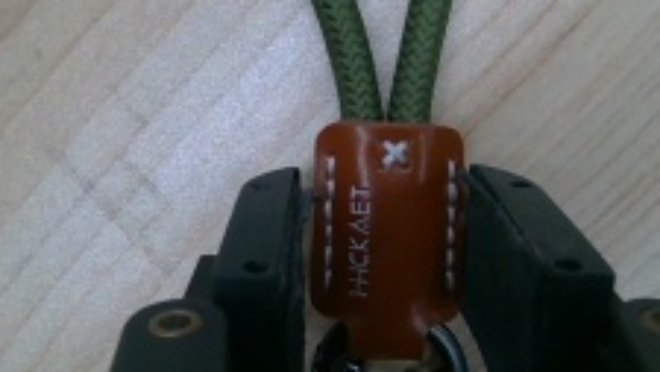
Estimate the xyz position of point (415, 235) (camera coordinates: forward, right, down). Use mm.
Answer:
(91, 12, 7)

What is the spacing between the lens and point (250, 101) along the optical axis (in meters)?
0.115

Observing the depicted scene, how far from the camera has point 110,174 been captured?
0.117 meters

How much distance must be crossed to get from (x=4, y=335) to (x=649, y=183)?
12.2 cm

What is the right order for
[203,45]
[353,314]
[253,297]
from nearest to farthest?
[253,297] < [353,314] < [203,45]

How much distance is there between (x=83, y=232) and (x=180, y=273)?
0.020 m

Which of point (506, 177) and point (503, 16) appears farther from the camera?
point (503, 16)

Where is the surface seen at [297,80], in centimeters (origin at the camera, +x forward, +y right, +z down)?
(11.4, -0.6, -1.9)

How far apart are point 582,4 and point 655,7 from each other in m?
0.013

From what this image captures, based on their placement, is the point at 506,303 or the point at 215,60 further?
the point at 215,60

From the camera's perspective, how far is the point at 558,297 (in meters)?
0.071

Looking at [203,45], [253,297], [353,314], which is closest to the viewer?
[253,297]

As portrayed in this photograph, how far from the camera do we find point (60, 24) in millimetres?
115

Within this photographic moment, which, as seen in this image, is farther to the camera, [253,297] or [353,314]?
[353,314]

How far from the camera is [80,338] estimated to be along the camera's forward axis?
4.70 inches

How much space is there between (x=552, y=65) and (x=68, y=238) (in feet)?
0.307

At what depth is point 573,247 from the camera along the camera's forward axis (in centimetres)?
7.4

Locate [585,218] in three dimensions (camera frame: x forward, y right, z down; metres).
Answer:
(0.114, 0.045, 0.006)

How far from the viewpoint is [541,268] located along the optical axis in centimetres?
7.1

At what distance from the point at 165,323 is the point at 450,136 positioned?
47mm

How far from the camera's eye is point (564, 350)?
0.074 metres

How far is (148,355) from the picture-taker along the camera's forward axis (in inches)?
2.54
